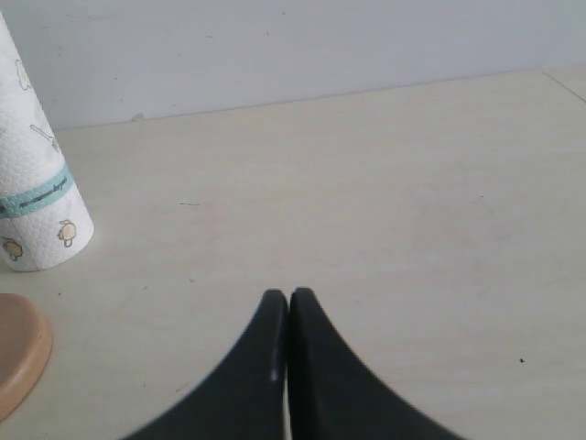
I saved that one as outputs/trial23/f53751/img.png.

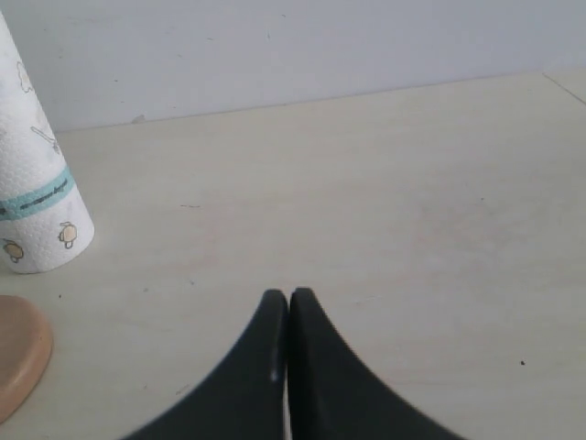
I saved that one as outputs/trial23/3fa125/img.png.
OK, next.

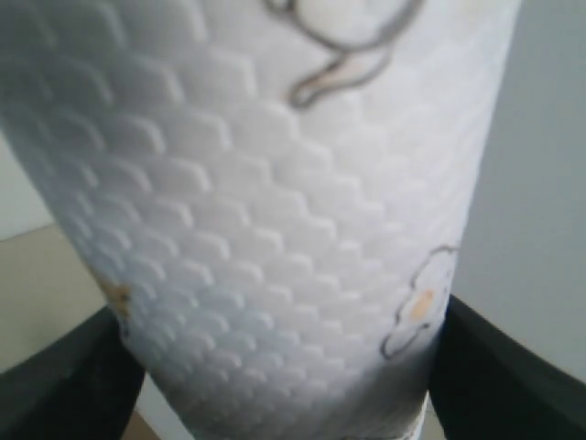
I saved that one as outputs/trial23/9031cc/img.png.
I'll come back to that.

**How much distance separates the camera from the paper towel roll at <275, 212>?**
The depth of the paper towel roll at <275, 212> is 58 millimeters.

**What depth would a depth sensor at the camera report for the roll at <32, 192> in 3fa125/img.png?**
Seen from the camera, the roll at <32, 192> in 3fa125/img.png lies at a depth of 384 millimeters.

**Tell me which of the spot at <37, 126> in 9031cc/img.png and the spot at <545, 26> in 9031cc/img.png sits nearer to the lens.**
Comparing the spot at <37, 126> in 9031cc/img.png and the spot at <545, 26> in 9031cc/img.png, the smaller distance from the camera belongs to the spot at <37, 126> in 9031cc/img.png.

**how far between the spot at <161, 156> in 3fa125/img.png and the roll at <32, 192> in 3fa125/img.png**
As the crow flies, the spot at <161, 156> in 3fa125/img.png to the roll at <32, 192> in 3fa125/img.png is 209 millimeters.

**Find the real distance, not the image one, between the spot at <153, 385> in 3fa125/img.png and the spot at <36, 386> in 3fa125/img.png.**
The real-world distance between the spot at <153, 385> in 3fa125/img.png and the spot at <36, 386> in 3fa125/img.png is approximately 85 millimeters.

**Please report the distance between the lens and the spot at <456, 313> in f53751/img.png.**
Measured from the camera, the spot at <456, 313> in f53751/img.png is 323 millimeters away.

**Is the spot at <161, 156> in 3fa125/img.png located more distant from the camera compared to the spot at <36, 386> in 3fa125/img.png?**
yes

